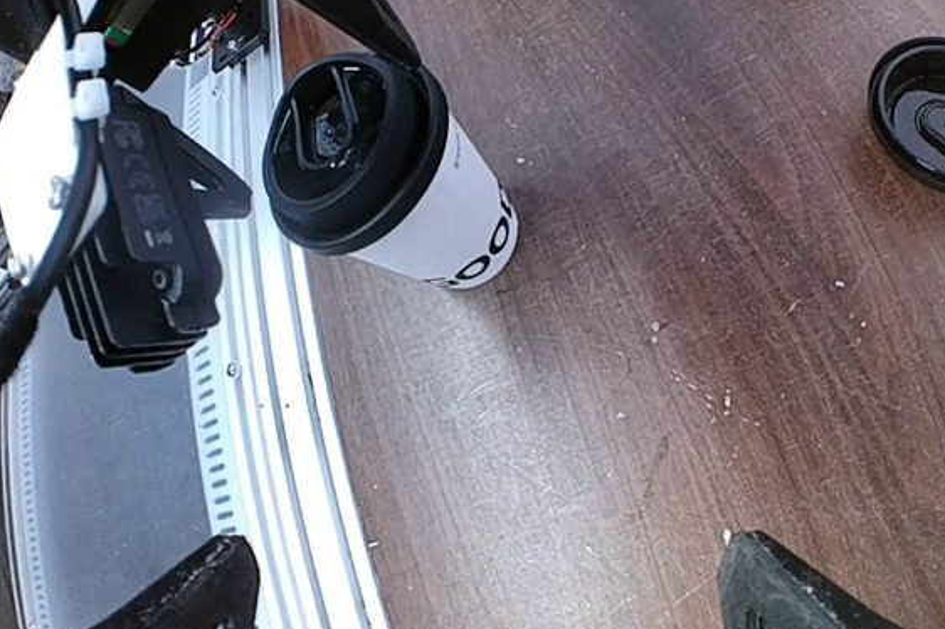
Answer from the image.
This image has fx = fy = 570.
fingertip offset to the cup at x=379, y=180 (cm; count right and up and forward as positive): (-3.7, +3.8, +13.1)
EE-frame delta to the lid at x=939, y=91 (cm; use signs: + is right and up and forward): (+23.4, +8.6, +17.4)
